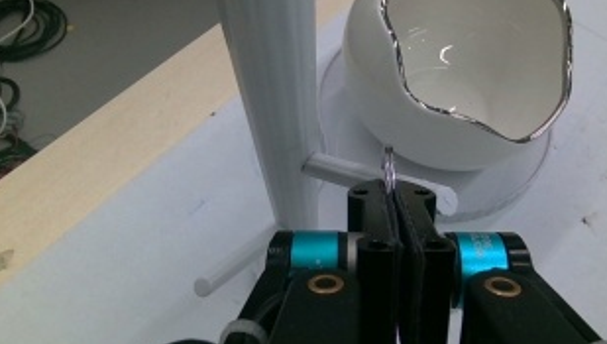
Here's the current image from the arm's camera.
Q: Measure how far the spot at pixel (114, 89) and the spot at pixel (291, 24) are from each other.
Options: 119.1 centimeters | 200.3 centimeters
A: 119.1 centimeters
Q: 300 centimeters — is the spot at pixel (114, 89) closer than that to the camera?
Options: No | Yes
A: Yes
Q: For the spot at pixel (291, 24) and the spot at pixel (57, 331), whose distance to the camera is larger?
Options: the spot at pixel (291, 24) | the spot at pixel (57, 331)
A: the spot at pixel (57, 331)
